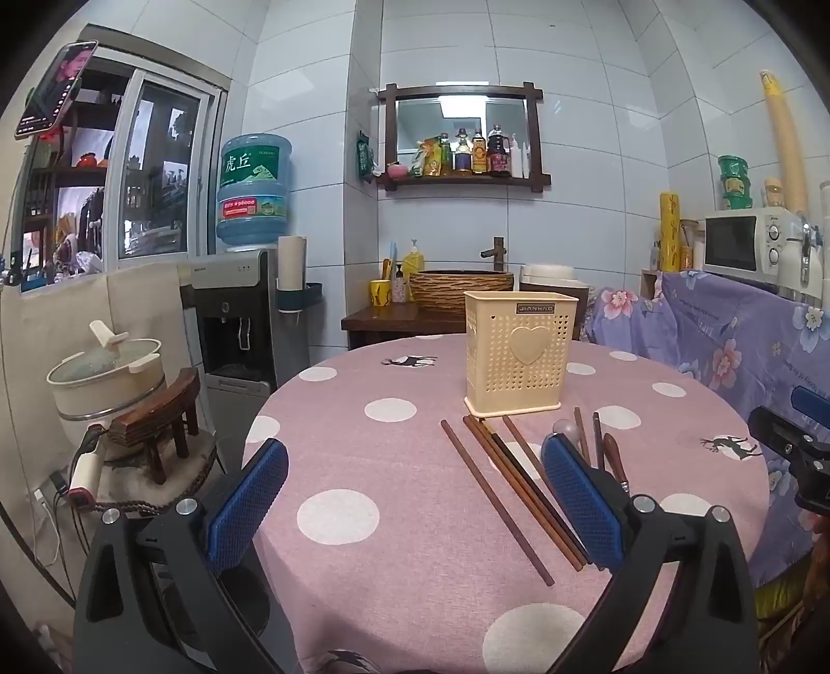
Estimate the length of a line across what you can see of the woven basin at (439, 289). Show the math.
Physical size ≈ 14.9 cm
Opposite edges: (461, 270), (461, 315)
Apparent size = 315 − 270 = 45 px
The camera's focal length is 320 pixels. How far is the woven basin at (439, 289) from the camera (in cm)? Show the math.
Distance = focal length × physical size ÷ apparent size = 320 × 14.9 ÷ 45 = 106.0 cm
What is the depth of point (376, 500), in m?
0.256
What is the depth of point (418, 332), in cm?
103.2
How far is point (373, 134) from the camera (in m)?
1.209
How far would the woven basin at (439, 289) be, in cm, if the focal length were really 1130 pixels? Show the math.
Distance = focal length × physical size ÷ apparent size = 1130 × 14.9 ÷ 45 = 374.2 cm
